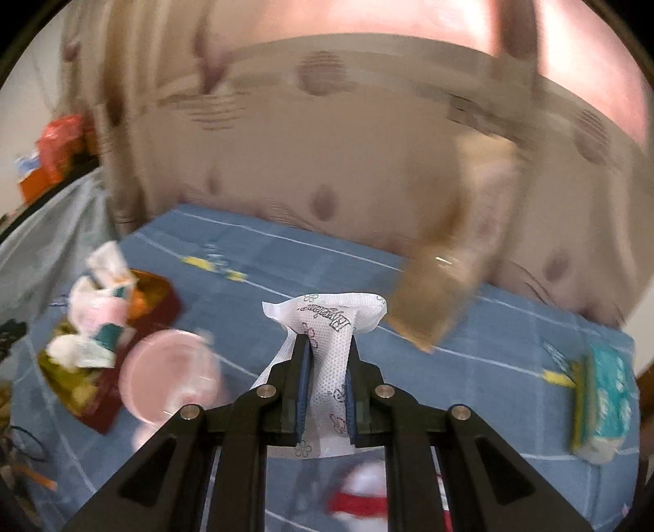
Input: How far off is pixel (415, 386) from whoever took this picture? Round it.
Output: roughly 25cm
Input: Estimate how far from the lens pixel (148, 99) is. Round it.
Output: roughly 36cm
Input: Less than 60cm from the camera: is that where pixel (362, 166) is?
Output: yes
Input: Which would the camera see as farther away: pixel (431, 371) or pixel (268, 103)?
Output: pixel (268, 103)
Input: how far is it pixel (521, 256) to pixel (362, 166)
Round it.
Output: roughly 28cm
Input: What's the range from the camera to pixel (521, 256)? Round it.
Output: roughly 29cm
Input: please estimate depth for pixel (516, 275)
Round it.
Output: roughly 32cm
